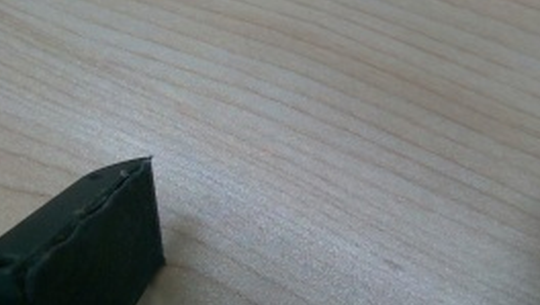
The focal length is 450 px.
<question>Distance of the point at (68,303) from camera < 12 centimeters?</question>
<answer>yes</answer>
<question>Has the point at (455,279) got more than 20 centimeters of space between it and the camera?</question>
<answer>no</answer>
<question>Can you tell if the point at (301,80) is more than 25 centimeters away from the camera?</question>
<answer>no</answer>
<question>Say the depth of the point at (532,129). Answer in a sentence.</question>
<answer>Its depth is about 9.9 centimeters.</answer>
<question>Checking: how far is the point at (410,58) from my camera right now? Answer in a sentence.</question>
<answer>It's about 11.2 centimeters away.</answer>
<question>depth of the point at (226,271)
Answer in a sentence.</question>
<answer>I'd estimate 9.5 centimeters.</answer>
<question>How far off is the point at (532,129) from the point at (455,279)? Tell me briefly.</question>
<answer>Approximately 4.2 centimeters.</answer>
